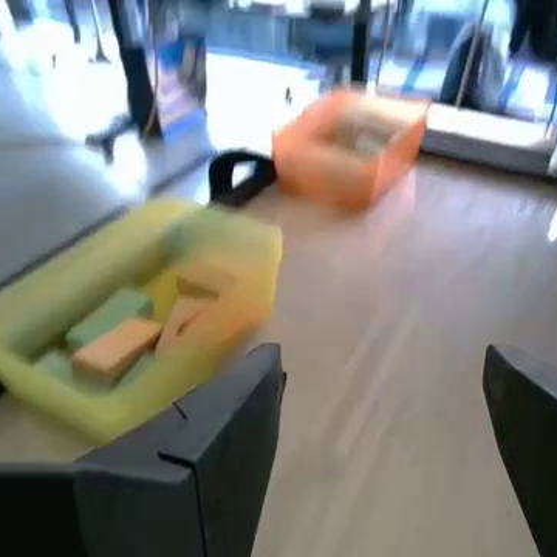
Which would the camera see as farther away: the orange block at column 105, row 358 or the yellow bin at column 174, row 231?
the yellow bin
Give the true size of the orange block at column 105, row 358 along its longest axis. Give it in centimetres.
5.8 cm
